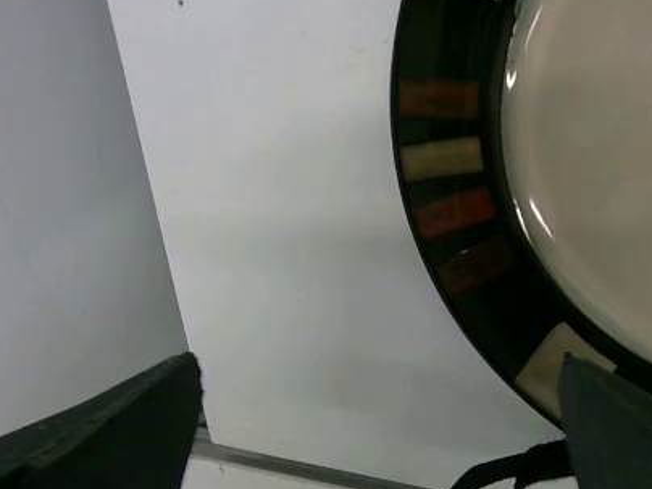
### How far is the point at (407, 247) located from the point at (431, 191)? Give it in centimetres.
Straight line: 4 cm.

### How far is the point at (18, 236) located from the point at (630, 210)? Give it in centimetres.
Straight line: 31 cm.

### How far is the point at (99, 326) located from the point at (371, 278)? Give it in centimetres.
Straight line: 21 cm.

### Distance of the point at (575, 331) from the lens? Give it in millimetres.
192 mm, roughly.

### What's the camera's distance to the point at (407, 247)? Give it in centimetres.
Roughly 24 cm from the viewpoint.

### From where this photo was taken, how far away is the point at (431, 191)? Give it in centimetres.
The depth is 20 cm.

